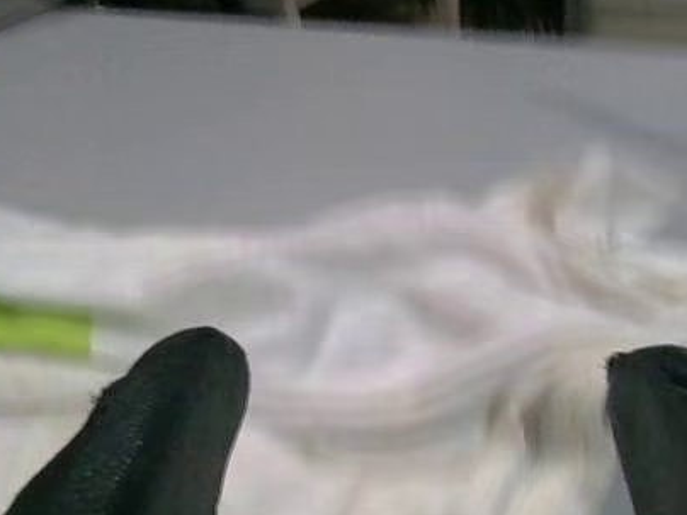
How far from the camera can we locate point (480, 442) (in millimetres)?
184

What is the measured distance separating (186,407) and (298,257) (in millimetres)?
167

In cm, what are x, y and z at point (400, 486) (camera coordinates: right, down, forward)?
(1.6, 6.4, 18.6)

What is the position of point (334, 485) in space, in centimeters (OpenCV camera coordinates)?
(-0.3, 6.5, 18.9)

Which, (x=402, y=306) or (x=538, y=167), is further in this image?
(x=538, y=167)

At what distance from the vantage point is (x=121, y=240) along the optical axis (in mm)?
296

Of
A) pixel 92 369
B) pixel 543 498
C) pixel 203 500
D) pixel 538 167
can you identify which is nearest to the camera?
pixel 203 500

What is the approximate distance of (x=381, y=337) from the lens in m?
0.214

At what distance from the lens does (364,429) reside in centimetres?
19.5

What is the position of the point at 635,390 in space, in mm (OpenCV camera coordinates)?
(39, 18, 88)

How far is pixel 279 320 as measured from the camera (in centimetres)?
22.4

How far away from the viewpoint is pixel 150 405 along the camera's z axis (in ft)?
0.244

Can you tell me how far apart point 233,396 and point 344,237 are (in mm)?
154

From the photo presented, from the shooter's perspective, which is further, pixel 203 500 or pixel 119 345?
pixel 119 345

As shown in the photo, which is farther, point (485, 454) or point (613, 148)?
point (613, 148)

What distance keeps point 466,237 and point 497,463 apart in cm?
8.9

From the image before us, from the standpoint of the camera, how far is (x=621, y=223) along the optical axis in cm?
28.3

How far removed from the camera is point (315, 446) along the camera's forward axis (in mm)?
197

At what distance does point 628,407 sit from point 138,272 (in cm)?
20.3

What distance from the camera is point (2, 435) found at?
0.225 meters

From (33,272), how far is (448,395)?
0.169m

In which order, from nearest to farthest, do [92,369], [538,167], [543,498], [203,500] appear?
[203,500] → [543,498] → [92,369] → [538,167]

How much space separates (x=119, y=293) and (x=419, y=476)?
125 mm
